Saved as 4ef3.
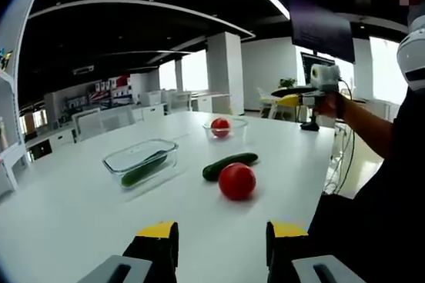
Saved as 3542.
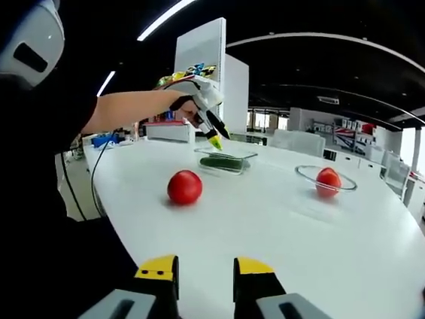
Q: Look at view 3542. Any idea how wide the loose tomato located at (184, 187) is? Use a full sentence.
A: For the loose tomato located at (184, 187), the width is 7.0 centimetres.
